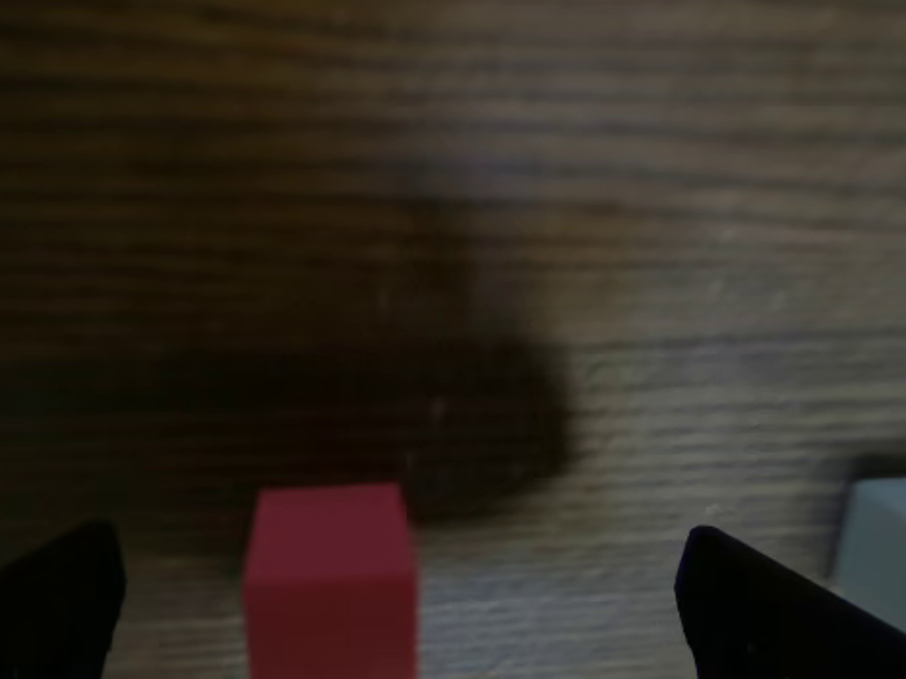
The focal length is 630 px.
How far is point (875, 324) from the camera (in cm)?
11.8
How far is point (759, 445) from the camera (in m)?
0.122
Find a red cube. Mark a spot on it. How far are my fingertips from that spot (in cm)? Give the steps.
Where the fingertips would meet: pixel (394, 564), depth: about 9.6 cm
Red cube: pixel (332, 585), depth: about 8.9 cm
Ahead = object depth - fingertip depth = 8.9 - 9.6 = -0.7 cm
Right of the fingertips: about -0.9 cm
Down from the fingertips: about 0.0 cm
Straight-line distance = sqrt(ahead^2 + right^2 + down^2) = sqrt((-0.7)^2 + (-0.9)^2 + 0.0^2) = 1.1 cm
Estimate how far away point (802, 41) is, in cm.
10.6
